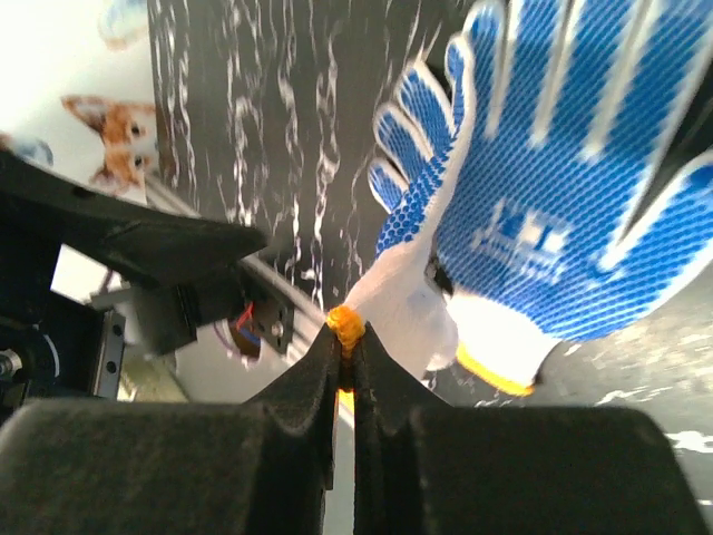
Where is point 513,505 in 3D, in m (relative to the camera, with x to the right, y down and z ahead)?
(0.010, 0.015, 0.029)

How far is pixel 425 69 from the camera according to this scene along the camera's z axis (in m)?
0.259

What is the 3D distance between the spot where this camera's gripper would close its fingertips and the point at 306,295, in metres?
0.273

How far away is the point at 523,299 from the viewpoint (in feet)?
0.788

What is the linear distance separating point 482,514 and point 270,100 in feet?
1.341

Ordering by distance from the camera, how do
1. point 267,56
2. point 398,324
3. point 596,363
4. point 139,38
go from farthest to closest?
point 139,38
point 267,56
point 596,363
point 398,324

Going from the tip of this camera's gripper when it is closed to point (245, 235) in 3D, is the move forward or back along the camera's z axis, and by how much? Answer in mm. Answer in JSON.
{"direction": "forward", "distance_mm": 57}

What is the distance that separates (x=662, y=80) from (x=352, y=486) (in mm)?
395

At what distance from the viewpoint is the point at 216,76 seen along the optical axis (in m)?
0.452

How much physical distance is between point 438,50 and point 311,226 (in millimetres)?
184

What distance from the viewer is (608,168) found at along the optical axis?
0.645 ft

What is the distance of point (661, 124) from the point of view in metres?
0.178

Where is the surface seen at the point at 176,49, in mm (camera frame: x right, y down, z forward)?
(-212, -262, 508)

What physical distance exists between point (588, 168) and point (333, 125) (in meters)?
0.194

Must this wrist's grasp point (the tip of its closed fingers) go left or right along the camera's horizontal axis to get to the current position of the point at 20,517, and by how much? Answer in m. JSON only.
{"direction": "left", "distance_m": 0.019}

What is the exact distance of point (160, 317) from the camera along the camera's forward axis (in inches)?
16.12

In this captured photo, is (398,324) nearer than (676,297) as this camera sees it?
Yes

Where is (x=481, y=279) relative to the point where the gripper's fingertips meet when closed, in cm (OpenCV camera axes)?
(7.5, -1.6, 10.5)

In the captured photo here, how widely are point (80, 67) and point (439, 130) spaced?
22.12 inches

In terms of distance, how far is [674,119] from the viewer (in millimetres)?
175

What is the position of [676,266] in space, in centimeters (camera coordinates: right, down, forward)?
(13.8, -0.2, 18.6)

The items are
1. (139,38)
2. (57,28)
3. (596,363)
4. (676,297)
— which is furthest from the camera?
(139,38)

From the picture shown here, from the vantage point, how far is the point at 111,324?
0.702ft

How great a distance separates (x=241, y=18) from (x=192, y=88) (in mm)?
136

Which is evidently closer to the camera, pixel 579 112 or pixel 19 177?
pixel 19 177

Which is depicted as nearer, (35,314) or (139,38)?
(35,314)

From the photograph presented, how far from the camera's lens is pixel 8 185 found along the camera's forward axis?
16.8 centimetres
